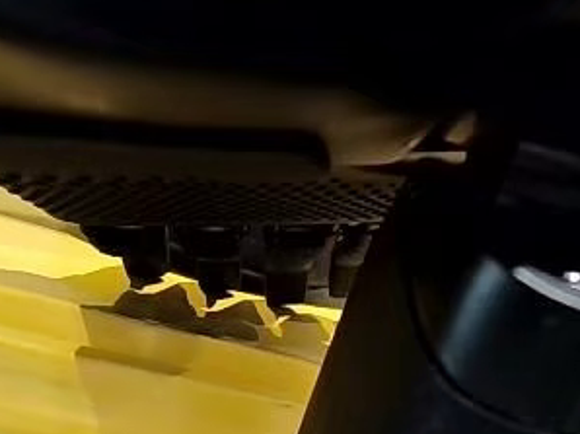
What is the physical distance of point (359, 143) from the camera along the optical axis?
63mm

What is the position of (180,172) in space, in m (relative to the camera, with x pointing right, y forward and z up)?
(-0.013, 0.072, 0.005)

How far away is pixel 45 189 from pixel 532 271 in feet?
0.196

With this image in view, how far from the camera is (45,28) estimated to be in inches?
2.26

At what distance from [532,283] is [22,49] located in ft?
0.173

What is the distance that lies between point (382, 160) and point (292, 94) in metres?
0.012

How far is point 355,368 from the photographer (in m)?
0.069

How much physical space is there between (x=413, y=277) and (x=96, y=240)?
0.055m

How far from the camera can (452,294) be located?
2.37 inches

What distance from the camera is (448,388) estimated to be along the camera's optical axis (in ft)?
0.201

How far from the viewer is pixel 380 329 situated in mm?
66

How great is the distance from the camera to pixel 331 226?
0.086 meters

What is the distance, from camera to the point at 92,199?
0.269ft

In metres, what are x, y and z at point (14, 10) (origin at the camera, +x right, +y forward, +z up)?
(-0.025, 0.057, 0.018)

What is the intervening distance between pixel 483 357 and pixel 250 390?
0.198 ft

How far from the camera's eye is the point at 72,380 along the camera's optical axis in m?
0.103

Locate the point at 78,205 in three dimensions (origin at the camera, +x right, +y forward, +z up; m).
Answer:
(-0.030, 0.083, 0.002)
